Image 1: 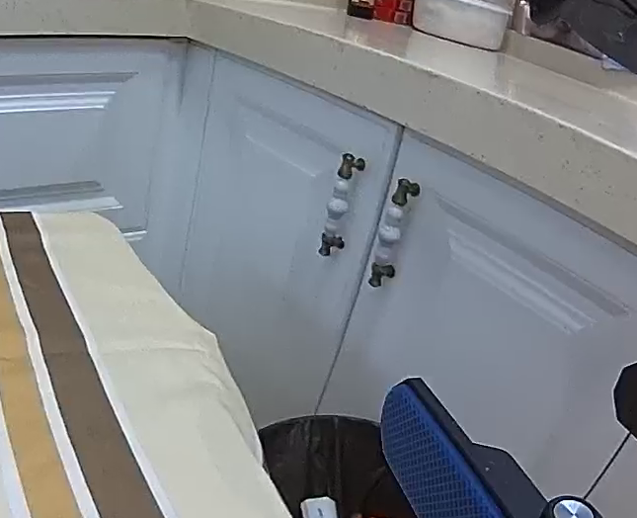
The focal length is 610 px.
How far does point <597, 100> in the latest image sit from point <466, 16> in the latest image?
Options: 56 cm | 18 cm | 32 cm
32 cm
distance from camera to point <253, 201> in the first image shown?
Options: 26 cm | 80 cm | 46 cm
80 cm
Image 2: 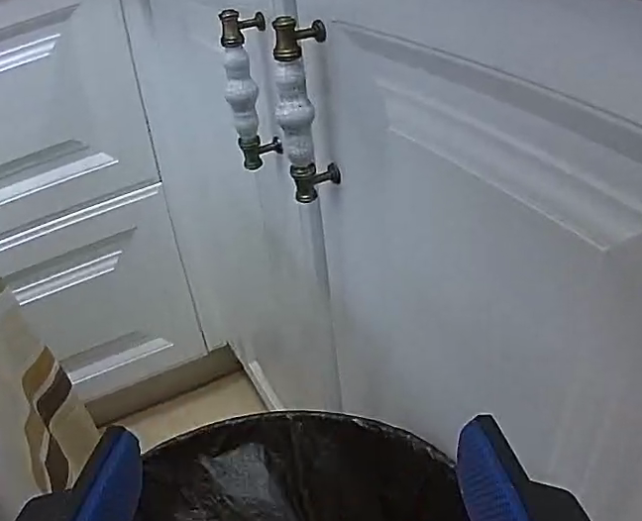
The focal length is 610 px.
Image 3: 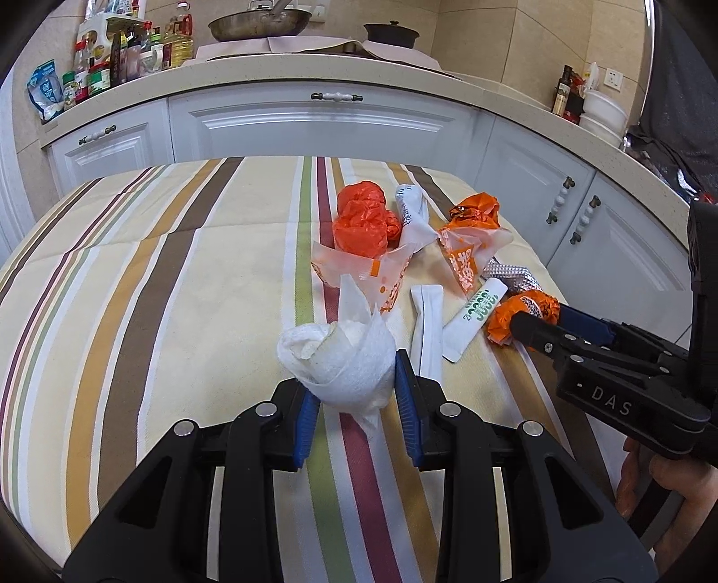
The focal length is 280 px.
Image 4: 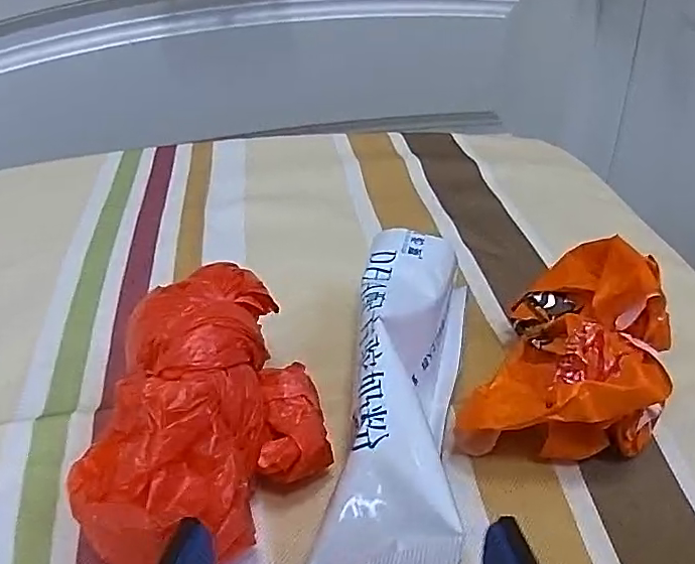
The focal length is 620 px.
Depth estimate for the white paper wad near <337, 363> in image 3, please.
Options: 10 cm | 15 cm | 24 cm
10 cm
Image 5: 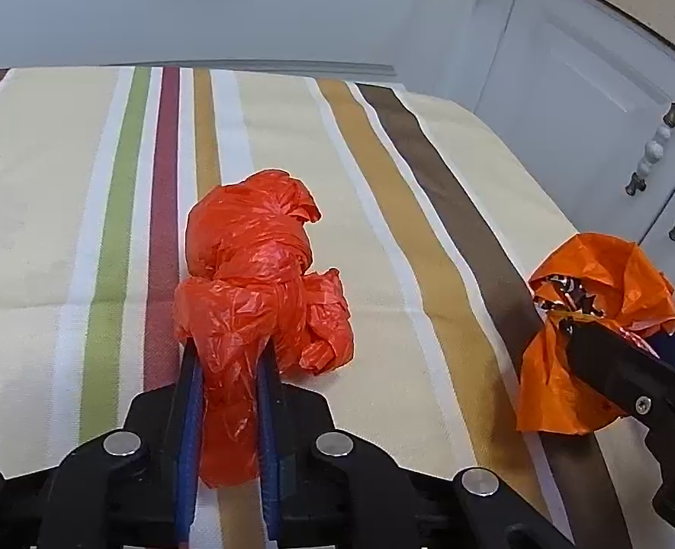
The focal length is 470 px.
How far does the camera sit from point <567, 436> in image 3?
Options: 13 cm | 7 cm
13 cm
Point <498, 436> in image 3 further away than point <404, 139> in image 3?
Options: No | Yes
No
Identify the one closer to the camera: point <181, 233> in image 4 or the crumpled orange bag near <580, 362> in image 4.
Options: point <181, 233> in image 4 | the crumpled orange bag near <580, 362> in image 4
the crumpled orange bag near <580, 362> in image 4
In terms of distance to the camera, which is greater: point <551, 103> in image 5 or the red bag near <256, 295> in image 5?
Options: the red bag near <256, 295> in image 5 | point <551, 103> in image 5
point <551, 103> in image 5
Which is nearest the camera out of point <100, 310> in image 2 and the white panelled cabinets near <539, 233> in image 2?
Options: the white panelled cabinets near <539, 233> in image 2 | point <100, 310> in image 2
the white panelled cabinets near <539, 233> in image 2
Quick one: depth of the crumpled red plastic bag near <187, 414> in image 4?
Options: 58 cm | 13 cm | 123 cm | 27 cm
13 cm
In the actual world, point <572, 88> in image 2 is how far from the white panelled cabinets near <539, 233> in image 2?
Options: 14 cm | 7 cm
7 cm
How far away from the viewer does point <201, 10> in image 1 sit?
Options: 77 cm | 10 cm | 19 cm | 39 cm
77 cm
